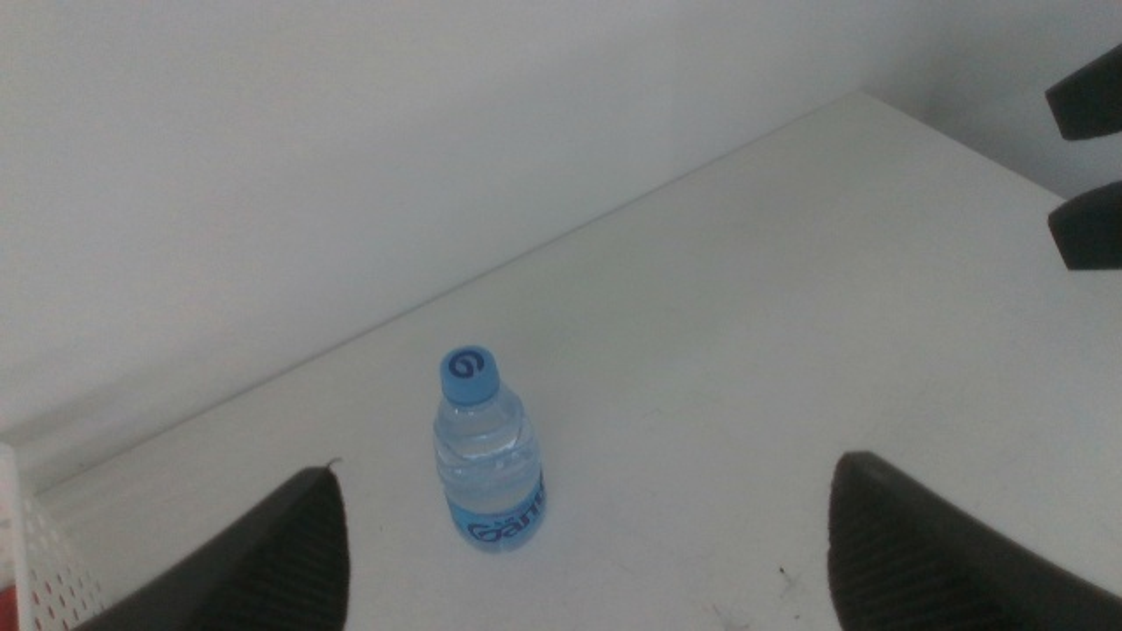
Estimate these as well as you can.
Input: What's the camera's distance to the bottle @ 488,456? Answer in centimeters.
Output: 45.1
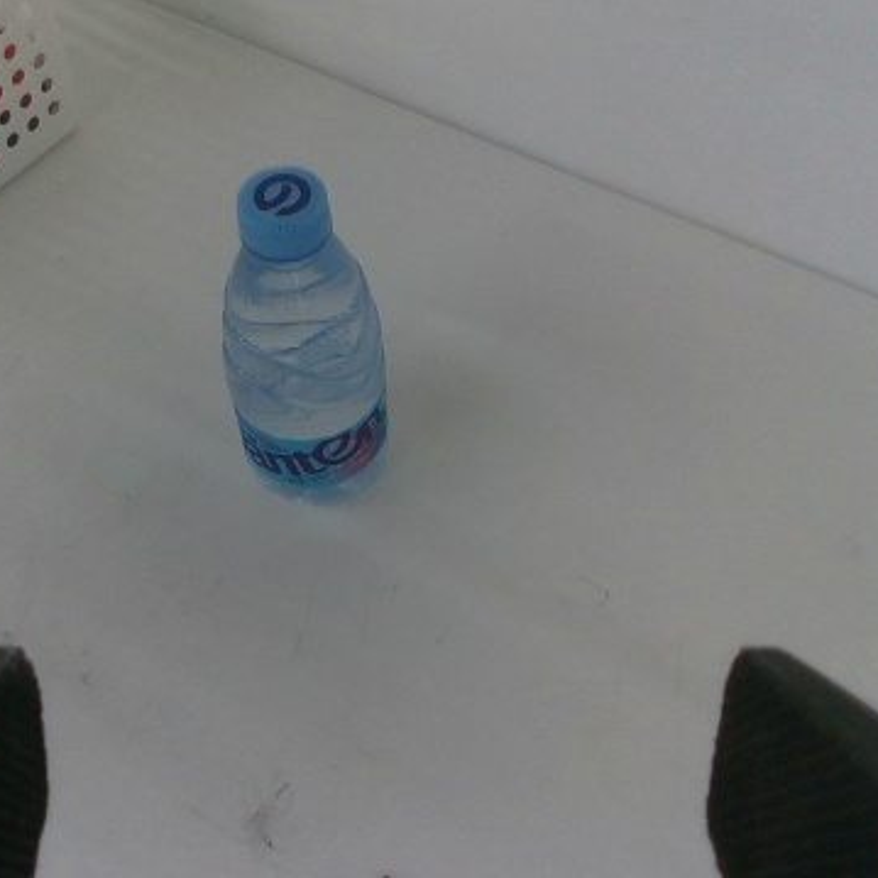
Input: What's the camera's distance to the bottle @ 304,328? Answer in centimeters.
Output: 39.9
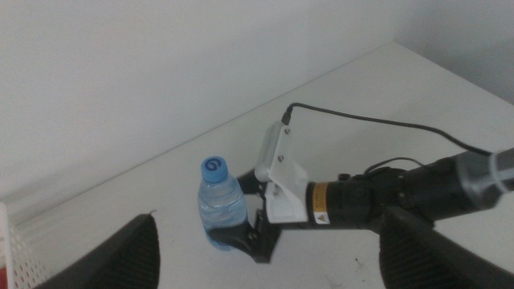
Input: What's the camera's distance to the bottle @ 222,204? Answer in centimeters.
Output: 44.6
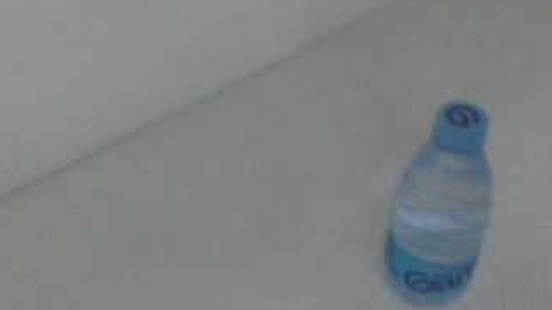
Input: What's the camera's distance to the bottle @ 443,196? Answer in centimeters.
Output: 48.9
